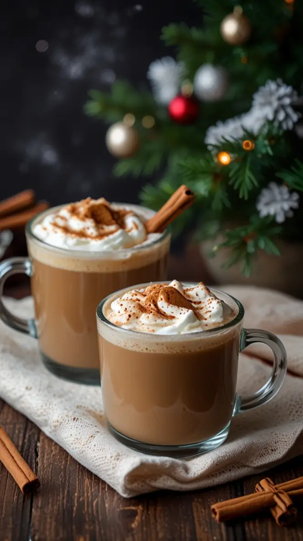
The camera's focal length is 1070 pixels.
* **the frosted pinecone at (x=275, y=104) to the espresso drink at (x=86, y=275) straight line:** 0.211 m.
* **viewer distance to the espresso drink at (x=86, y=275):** 0.743 m.
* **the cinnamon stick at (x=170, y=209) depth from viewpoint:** 0.765 m.
